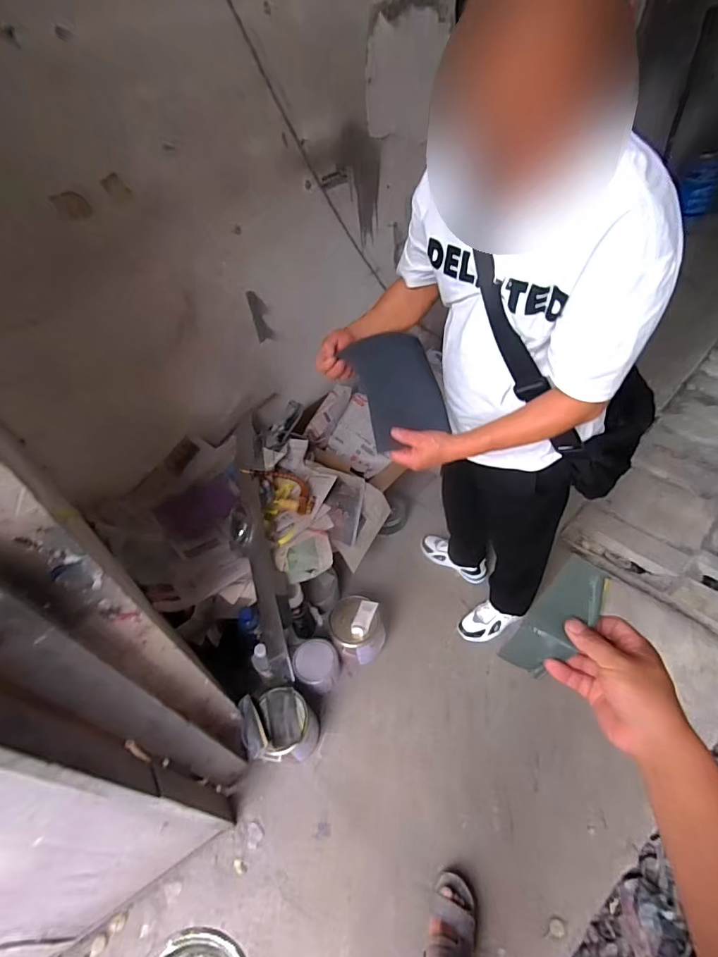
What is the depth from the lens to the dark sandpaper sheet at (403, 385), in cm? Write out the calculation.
Opposite edges: (355, 342), (395, 449)
Actual span across the line of sight ≈ 23.3 cm
Span in pixels = √((395 - 355)² + (449 - 342)²) = 114 px
Focal length ≈ 460 px
Distance from the camera = focal length · actual span / span in pixels = 460 · 23.3 / 114 = 94.0 cm
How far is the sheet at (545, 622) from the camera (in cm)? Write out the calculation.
Opposite edges: (599, 569), (522, 669)
Actual span across the line of sight ≈ 13.0 cm
Span in pixels = √((599 - 522)² + (669 - 569)²) = 126 px
Distance from the camera = focal length · actual span / span in pixels = 460 · 13.0 / 126 = 47.5 cm
